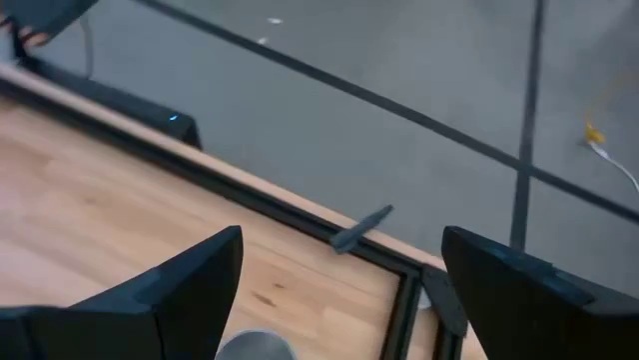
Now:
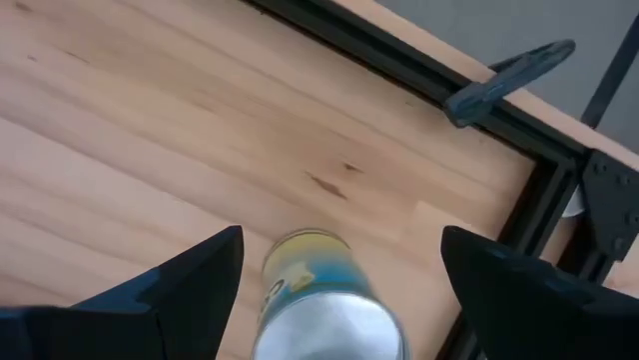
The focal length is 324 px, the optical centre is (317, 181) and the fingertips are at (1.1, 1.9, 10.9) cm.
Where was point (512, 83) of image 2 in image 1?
[363, 226]
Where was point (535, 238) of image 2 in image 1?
[405, 324]
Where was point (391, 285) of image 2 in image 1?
out of view
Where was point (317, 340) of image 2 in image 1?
out of view
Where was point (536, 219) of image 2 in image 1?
[402, 311]
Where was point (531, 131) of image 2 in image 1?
[386, 255]
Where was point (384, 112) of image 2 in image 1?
[296, 249]
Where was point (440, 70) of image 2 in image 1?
[326, 223]
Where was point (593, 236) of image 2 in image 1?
[442, 321]
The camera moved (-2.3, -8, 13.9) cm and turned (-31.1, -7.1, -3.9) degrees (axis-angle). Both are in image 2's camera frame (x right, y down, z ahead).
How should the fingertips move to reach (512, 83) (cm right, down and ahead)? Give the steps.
Match in image 1: (363, 226)
Lens distortion: small
Corrected for the turn = (363, 226) rotated by (31.1, 7.1, 3.9) degrees = (414, 46)
Disparity in x = 414 − 512 = -98 px
Pixels from centre = 414 − 317 = 97 px
Depth = (focal length × move right − pixels from centre × move ahead) ÷ disparity = (324 × (-2.3) − 97 × 13.9) ÷ (-98) = (-745.2 − 1348.3) ÷ (-98) = -2093.5 ÷ (-98) = 21.4 cm
Right of the camera ≈ 13.1 cm
Down from the camera ≈ -6.6 cm
Offset = (right, down, depth) − fingertips = (13.1, -6.6, 21.4) − (1.1, 1.9, 10.9) = (12.0, -8.5, 10.5) cm
Would closing now pinch that exact spot? no
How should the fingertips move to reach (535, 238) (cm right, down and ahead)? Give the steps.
Match in image 1: (405, 324)
Lens distortion: small
Corrected for the turn = (405, 324) rotated by (31.1, 7.1, 3.9) degrees = (437, 148)
Disparity in x = 437 − 535 = -98 px
Pixels from centre = 437 − 317 = 120 px
Depth = (focal length × move right − pixels from centre × move ahead) ÷ disparity = (324 × (-2.3) − 120 × 13.9) ÷ (-98) = (-745.2 − 1668) ÷ (-98) = -2413.2 ÷ (-98) = 24.6 cm
Right of the camera ≈ 16.8 cm
Down from the camera ≈ 4.4 cm
Offset = (right, down, depth) − fingertips = (16.8, 4.4, 24.6) − (1.1, 1.9, 10.9) = (15.7, 2.5, 13.7) cm
Would closing now pinch that exact spot? no
